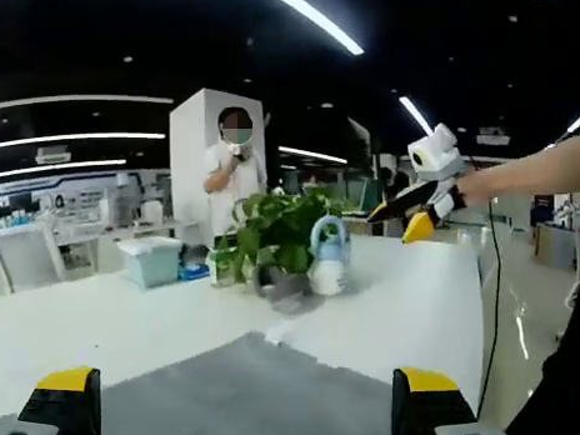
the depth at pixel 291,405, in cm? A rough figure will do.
~28 cm
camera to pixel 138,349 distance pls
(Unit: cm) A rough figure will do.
~38 cm
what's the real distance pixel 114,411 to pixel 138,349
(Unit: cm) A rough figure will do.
~18 cm
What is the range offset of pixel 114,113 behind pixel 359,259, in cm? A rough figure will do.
~245 cm
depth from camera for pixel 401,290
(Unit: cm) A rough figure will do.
~69 cm
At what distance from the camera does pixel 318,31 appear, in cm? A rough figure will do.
~239 cm
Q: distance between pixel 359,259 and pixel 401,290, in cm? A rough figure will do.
~39 cm
